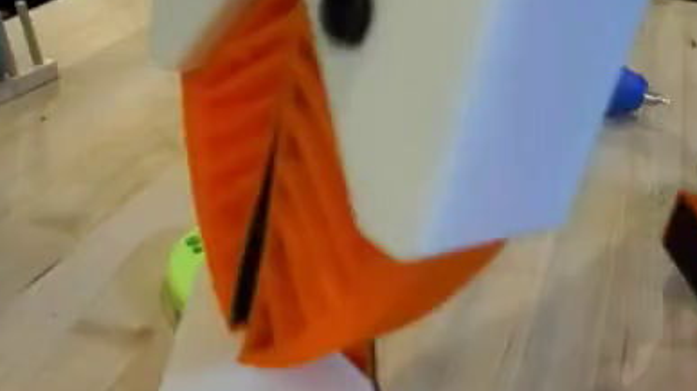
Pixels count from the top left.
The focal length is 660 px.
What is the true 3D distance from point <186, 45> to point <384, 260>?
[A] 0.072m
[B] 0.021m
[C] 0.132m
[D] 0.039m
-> A
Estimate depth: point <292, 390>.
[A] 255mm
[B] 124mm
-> B
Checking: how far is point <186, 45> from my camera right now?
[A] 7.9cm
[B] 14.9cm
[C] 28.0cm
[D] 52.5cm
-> B
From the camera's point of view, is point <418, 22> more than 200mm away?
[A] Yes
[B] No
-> B
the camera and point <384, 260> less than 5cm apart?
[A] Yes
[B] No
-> B
